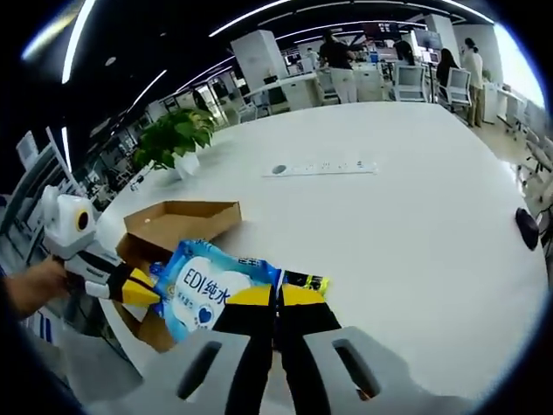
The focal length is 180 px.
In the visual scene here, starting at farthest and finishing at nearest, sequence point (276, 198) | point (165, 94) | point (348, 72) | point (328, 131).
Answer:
point (165, 94) → point (348, 72) → point (328, 131) → point (276, 198)

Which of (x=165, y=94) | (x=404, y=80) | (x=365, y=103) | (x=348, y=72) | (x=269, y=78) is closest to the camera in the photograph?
(x=365, y=103)

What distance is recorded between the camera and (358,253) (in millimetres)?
248

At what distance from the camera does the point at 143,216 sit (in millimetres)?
425

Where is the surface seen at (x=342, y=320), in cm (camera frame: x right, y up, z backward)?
(8.3, -14.2, -19.0)

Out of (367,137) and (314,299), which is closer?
(314,299)

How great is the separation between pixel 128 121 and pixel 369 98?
22.485 feet

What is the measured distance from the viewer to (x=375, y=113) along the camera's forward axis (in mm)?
589

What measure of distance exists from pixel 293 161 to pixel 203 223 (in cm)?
31.7

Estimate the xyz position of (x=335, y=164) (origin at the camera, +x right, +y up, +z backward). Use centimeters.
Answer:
(14.2, 10.4, -42.4)

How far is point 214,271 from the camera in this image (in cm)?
16.3

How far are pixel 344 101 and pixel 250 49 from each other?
3.80 meters

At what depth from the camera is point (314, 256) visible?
273 mm

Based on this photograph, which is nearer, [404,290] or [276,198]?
[404,290]

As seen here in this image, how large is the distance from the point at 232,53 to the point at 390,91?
16.519 ft

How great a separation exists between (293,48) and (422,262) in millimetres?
6712

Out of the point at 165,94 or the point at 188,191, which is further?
the point at 165,94

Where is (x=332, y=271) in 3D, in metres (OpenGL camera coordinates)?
(0.080, -0.092, -0.245)

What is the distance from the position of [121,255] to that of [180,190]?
355 millimetres

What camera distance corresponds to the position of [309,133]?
2.000ft

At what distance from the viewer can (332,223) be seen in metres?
0.31

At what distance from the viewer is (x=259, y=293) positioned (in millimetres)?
94

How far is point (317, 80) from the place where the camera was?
2488 millimetres
